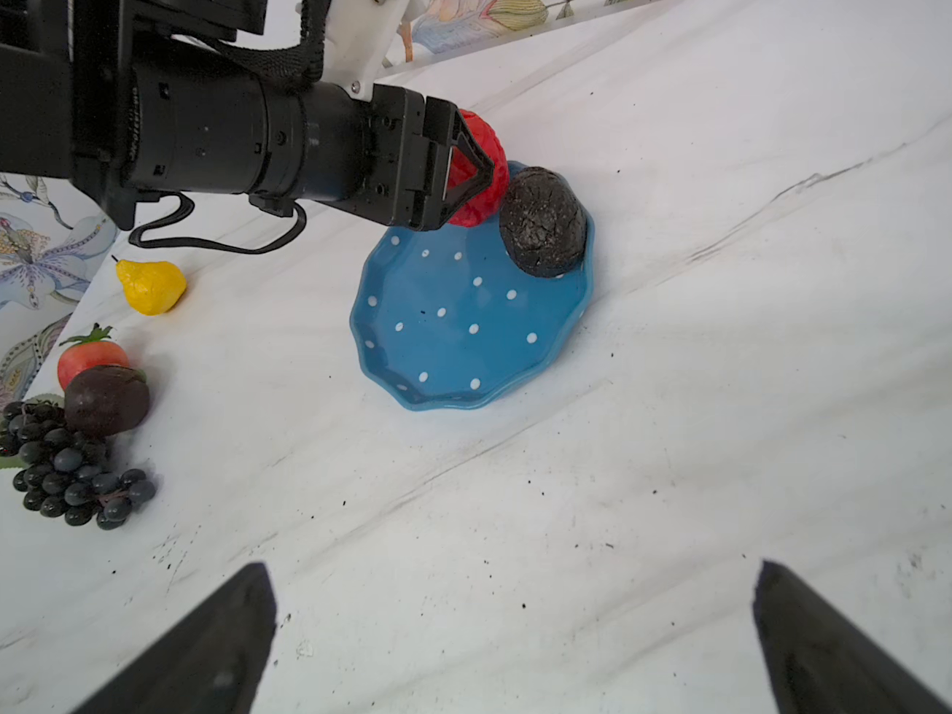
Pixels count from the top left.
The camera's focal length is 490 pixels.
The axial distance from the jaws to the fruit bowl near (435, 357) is 24.5cm.
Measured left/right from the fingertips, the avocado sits 1.8cm to the right.
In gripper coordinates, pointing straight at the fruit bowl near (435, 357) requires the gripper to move down.
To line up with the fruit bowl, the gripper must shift left.
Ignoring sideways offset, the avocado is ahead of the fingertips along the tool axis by 23.6cm.
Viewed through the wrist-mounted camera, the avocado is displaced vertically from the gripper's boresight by 0.4cm up.
